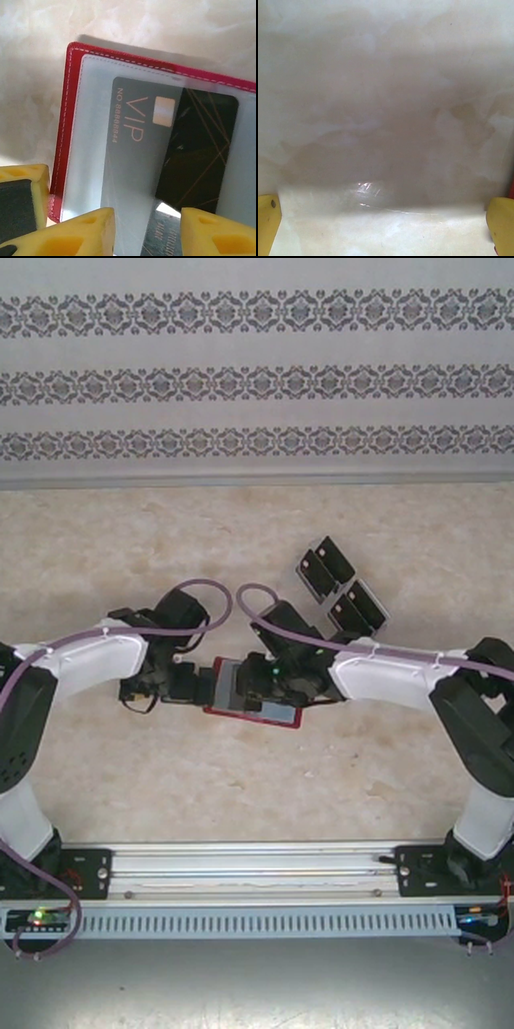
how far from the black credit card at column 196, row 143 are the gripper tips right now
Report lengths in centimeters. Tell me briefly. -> Around 3.5 cm, I'd say.
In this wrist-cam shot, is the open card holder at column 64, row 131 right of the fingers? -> No.
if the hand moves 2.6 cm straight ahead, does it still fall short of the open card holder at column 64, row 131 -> Yes.
